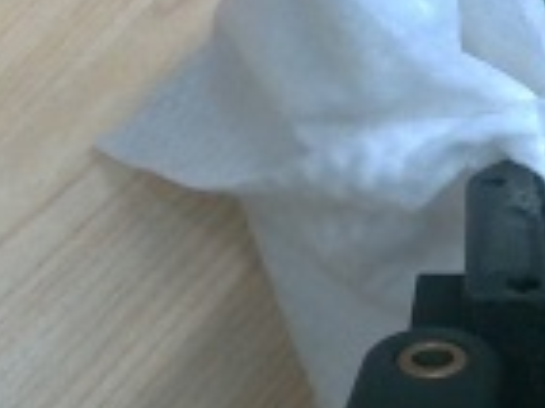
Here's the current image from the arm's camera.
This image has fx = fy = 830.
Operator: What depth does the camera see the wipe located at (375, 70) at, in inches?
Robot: Estimated at 3.4 in.
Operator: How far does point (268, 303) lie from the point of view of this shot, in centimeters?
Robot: About 14.8 cm from the camera.
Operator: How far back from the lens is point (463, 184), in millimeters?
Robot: Looks like 87 mm.
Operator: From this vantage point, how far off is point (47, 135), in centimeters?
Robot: Depth: 16.1 cm.
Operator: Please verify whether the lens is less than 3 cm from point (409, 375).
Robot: No
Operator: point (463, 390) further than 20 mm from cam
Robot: Yes
